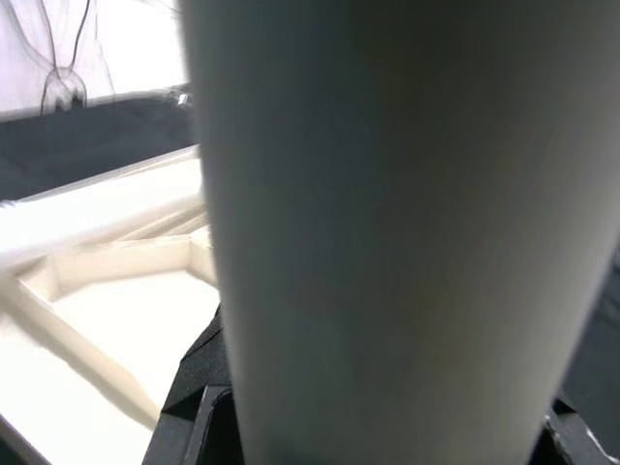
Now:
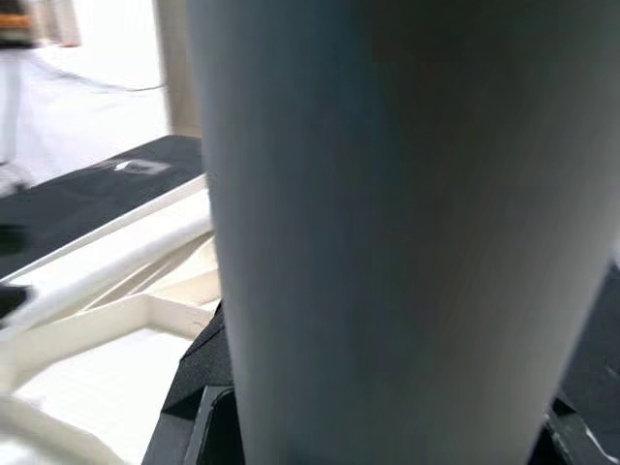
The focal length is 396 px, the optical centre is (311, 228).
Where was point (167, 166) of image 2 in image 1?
hidden
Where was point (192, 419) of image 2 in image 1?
on the gripper
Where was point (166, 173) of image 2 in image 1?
hidden
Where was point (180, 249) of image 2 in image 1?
hidden
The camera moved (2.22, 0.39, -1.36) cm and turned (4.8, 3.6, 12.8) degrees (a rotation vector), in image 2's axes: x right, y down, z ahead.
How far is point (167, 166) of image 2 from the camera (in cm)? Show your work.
Match in image 1: hidden, so can't triangulate
Estimated depth ≈ 71.1 cm
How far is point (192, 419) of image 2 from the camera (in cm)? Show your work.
Match in image 1: it moves with the camera, so can't triangulate
Estimated depth ≈ 6.5 cm
